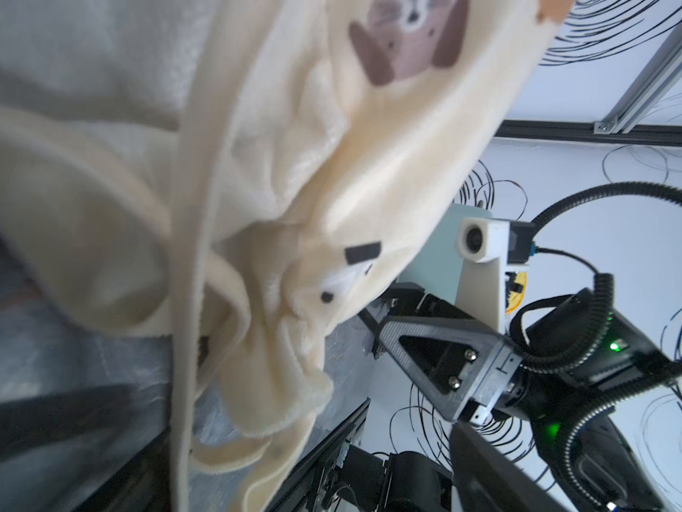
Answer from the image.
Determine whether the point at 53,350 is positioned at a distance of less than 10 cm from the camera. True or false? true
How far away does the point at 21,50 sit from the point where this was shot? approx. 4.1 cm
How distant is the pillowcase at 350,168 from the point at 21,50? approx. 6.8 cm
The point at 298,166 or the point at 635,368, farther from camera? the point at 635,368
Between the point at 298,166 and the point at 635,368, what's the distance? approx. 28.1 cm
Work out which of the point at 632,329 and the point at 383,106 is closer to the camera. the point at 383,106
camera to the pillowcase at 350,168 distance pls approx. 8.3 cm
In this picture, how far from the camera is the point at 646,147? approx. 74.5 cm
